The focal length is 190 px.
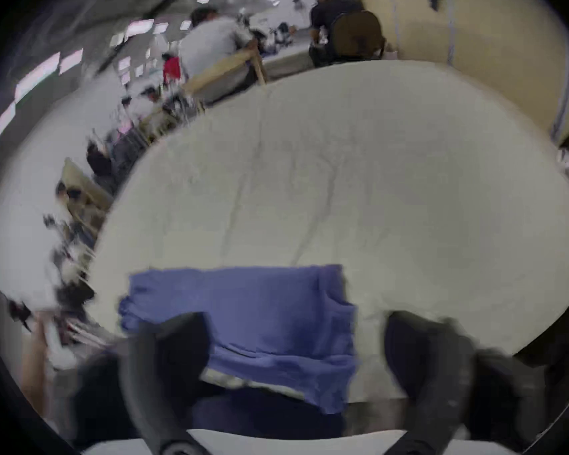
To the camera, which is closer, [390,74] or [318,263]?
[318,263]

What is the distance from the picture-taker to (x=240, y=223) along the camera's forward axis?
35.7cm

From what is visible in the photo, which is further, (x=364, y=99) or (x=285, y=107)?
(x=285, y=107)

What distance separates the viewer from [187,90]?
911 mm

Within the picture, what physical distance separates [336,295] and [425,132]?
38.9 centimetres

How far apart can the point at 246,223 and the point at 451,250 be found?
33.9cm

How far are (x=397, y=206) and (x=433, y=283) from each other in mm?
125

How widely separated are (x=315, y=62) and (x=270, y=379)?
1.951 metres

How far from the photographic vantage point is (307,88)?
63.2 cm

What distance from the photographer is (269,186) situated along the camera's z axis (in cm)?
37.9

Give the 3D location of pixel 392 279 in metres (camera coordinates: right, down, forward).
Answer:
(0.134, 0.066, 0.205)

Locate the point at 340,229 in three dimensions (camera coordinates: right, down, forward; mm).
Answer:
(82, 4, 268)

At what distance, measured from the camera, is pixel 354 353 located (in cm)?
17.6

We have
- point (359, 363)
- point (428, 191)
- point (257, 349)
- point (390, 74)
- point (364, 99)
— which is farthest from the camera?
point (390, 74)

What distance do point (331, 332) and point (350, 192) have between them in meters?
0.213

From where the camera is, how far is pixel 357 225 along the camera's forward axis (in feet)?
0.856

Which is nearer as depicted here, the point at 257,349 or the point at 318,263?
the point at 257,349

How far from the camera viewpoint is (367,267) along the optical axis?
0.741 feet

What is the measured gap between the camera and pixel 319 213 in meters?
0.297

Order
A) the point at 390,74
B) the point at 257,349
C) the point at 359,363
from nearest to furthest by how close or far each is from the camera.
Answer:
the point at 359,363 < the point at 257,349 < the point at 390,74

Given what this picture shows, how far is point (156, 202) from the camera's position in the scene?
59.9cm

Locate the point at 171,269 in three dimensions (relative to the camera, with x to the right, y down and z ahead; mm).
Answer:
(-256, 94, 375)

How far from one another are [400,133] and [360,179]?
17.0 centimetres
